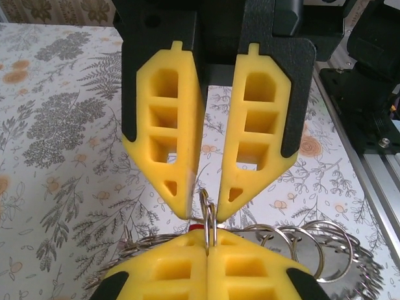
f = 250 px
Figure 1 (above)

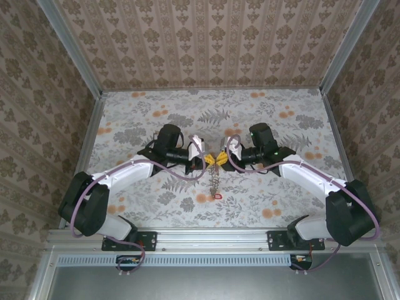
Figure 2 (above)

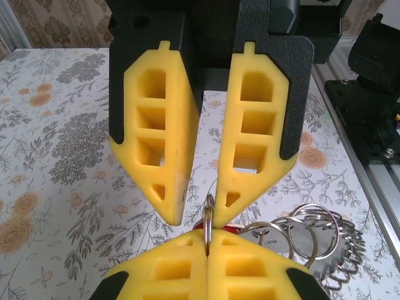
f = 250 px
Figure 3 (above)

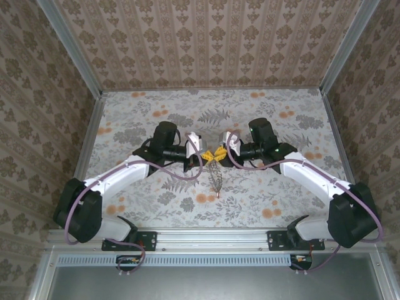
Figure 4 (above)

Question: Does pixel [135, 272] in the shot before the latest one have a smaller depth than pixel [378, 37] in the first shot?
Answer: Yes.

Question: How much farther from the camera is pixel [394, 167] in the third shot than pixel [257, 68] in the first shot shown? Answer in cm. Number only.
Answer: 26.1

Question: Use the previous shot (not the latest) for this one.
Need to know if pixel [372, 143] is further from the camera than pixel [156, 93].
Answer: Yes.

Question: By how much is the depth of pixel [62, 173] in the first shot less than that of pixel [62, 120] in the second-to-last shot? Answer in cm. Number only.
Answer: 13.1

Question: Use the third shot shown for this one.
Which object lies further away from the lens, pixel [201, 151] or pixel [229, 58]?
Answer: pixel [201, 151]

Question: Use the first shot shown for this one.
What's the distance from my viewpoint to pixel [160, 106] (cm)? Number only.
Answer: 9.1

